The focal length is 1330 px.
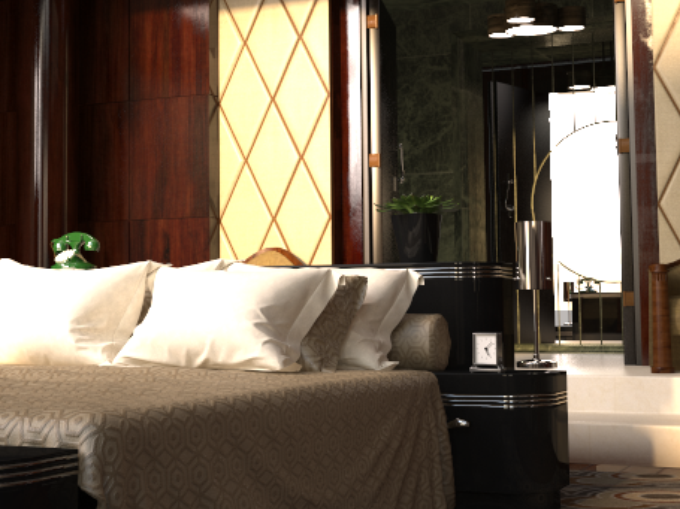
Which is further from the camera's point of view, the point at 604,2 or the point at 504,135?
the point at 504,135

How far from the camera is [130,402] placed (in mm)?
2184

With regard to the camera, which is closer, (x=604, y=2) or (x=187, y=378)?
(x=187, y=378)

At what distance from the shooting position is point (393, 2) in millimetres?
7661

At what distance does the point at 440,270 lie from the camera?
148 inches

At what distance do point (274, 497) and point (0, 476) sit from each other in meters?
0.78

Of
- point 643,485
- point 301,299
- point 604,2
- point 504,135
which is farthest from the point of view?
point 504,135

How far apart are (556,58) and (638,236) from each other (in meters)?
2.25

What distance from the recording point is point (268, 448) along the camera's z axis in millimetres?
2478

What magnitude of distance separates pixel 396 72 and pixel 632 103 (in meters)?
1.61

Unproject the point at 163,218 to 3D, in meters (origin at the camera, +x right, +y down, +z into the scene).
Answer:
(-0.88, -0.18, 6.56)

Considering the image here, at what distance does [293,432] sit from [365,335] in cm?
89

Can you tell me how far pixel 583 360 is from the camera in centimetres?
651

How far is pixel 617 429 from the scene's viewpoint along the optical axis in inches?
180

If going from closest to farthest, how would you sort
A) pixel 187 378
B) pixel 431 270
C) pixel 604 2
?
pixel 187 378 → pixel 431 270 → pixel 604 2

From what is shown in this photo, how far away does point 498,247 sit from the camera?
314 inches

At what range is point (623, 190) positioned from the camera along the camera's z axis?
19.6ft

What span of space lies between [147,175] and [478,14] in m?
2.33

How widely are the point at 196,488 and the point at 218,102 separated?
4.52 meters

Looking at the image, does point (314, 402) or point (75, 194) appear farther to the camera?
point (75, 194)

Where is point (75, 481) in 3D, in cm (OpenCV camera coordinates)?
(-39, 34, 195)

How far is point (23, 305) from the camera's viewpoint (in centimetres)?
343

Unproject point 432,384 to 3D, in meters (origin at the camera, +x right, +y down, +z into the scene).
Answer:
(0.23, 0.33, 3.38)
